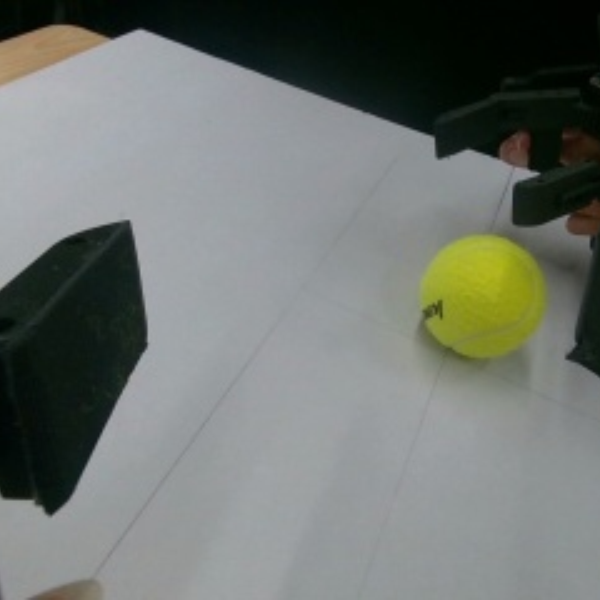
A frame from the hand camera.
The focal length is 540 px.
width of the tennis ball seen at (483, 281) = 6.1 cm
